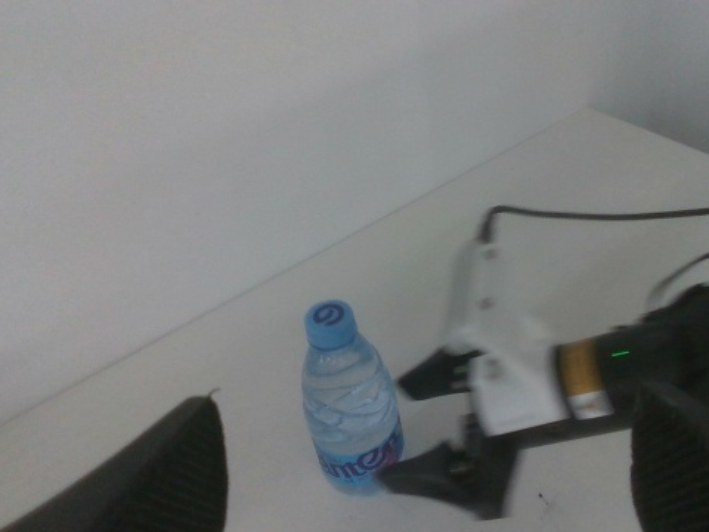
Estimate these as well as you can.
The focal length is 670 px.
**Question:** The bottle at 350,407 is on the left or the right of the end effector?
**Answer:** Hmm, left.

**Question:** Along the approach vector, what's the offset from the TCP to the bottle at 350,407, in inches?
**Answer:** That'd be 10.9 in.

